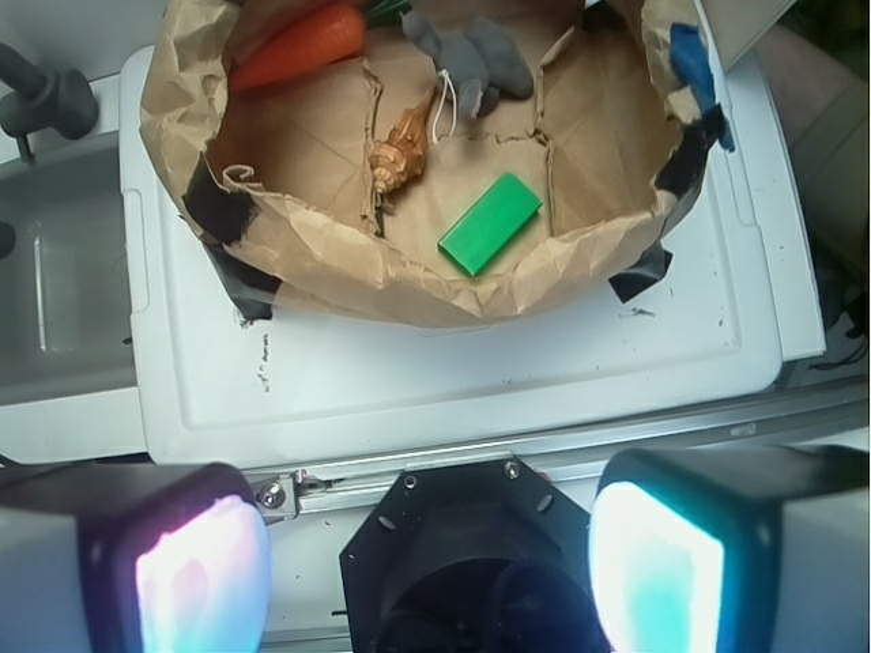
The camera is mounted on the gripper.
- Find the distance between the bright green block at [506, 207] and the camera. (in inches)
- ~10.4 inches
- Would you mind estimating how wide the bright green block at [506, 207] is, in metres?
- ~0.029 metres
